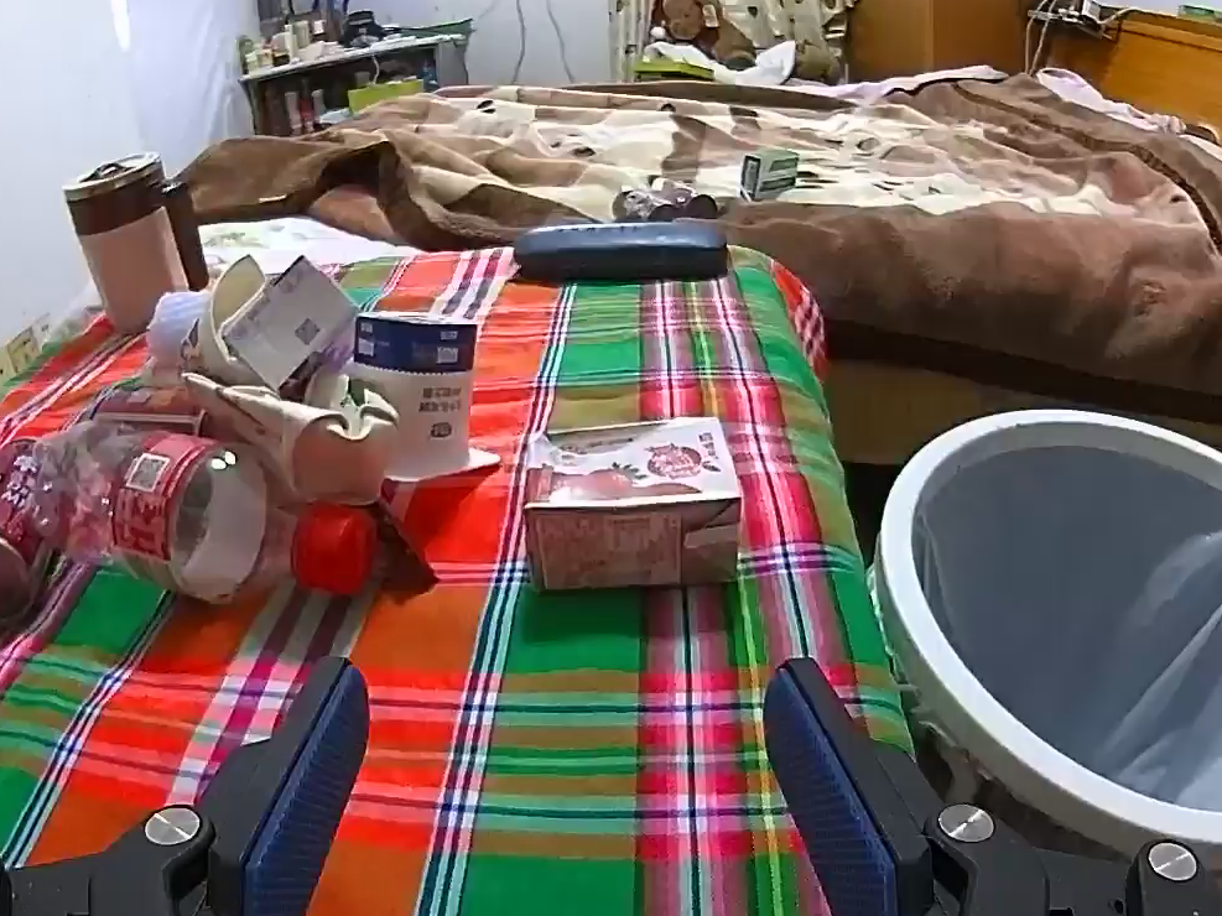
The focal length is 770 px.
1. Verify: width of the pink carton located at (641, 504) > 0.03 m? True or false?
true
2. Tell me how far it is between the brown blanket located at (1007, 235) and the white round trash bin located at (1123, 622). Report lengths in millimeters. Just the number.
537
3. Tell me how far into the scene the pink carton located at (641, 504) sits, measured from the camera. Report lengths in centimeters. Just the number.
23.9
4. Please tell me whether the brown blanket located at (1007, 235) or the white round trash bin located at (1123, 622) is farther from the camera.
brown blanket
